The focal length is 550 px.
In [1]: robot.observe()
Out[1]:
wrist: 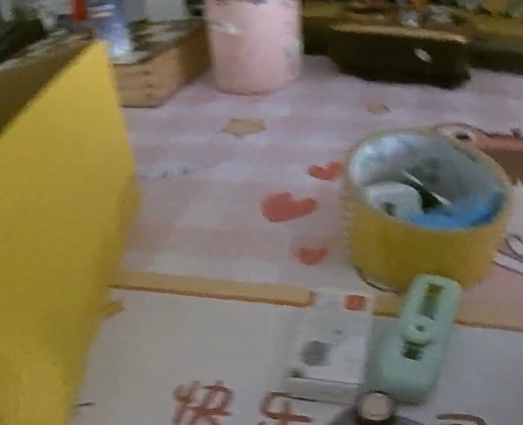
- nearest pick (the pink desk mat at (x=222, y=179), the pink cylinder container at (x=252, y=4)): The pink desk mat.
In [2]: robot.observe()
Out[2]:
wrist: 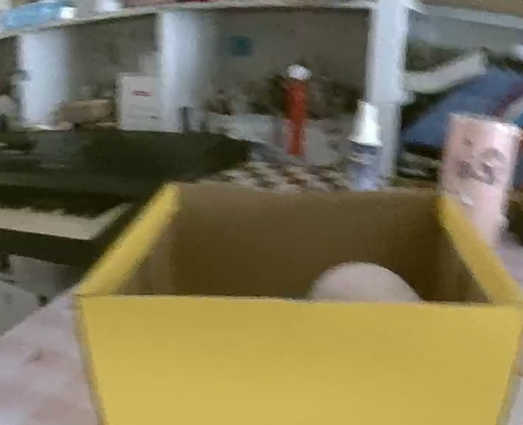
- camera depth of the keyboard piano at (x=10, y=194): 0.864m.
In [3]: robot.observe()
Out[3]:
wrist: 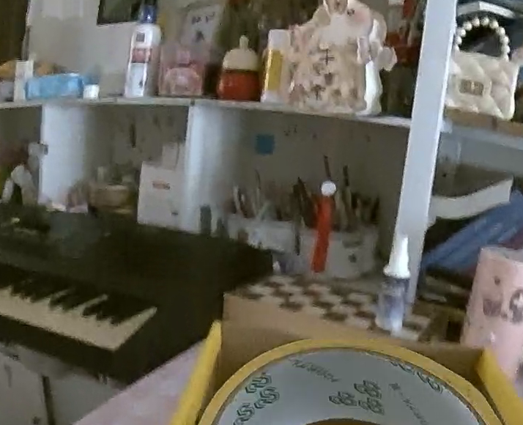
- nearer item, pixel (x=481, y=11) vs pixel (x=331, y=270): Pixel (x=481, y=11).
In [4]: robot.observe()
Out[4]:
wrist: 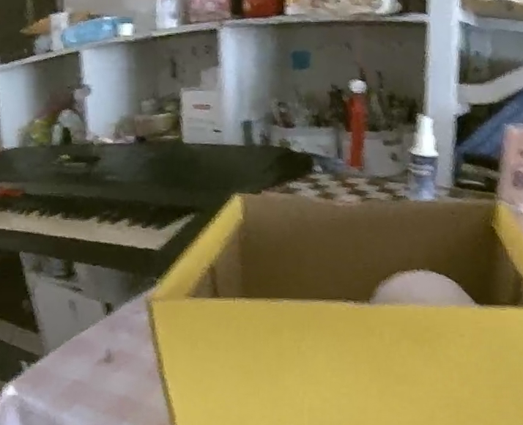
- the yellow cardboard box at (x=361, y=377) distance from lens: 0.289m.
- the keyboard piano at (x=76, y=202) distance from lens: 0.928m.
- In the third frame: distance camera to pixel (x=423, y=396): 0.141m.
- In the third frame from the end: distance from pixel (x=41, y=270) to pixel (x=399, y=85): 0.926m.
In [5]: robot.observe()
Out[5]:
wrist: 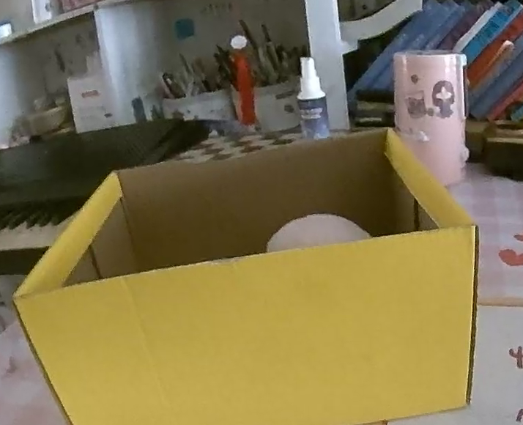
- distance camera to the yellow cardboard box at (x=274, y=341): 0.271m.
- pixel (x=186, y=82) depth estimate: 1.039m.
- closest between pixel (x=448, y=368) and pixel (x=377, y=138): Pixel (x=448, y=368).
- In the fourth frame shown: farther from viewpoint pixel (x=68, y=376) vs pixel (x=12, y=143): Pixel (x=12, y=143).
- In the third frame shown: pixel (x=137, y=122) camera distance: 1.322m.
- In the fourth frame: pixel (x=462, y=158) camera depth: 0.807m.
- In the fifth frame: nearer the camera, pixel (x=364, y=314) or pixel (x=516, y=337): Pixel (x=364, y=314).
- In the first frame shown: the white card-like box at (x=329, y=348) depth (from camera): 0.227m.
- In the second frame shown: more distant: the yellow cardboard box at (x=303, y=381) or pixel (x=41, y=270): Pixel (x=41, y=270).
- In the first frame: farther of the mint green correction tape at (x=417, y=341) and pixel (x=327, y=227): Pixel (x=327, y=227).
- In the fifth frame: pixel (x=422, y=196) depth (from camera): 0.333m.
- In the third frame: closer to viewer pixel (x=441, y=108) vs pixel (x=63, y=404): Pixel (x=441, y=108).
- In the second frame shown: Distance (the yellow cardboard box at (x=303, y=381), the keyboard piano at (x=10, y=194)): 0.752m.
